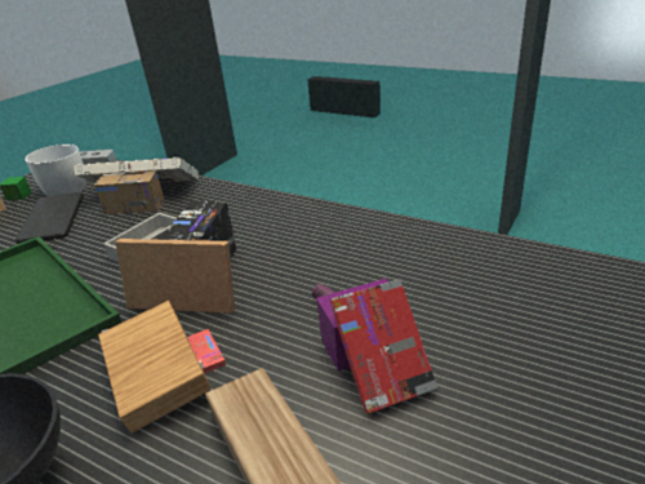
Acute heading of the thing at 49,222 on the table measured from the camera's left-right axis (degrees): 78 degrees
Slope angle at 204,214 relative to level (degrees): 0 degrees
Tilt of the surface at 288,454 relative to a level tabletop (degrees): 0 degrees
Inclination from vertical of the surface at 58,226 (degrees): 89 degrees
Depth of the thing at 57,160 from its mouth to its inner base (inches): 2.4 inches
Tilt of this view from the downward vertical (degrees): 59 degrees
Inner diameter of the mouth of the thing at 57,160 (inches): 3.0 inches
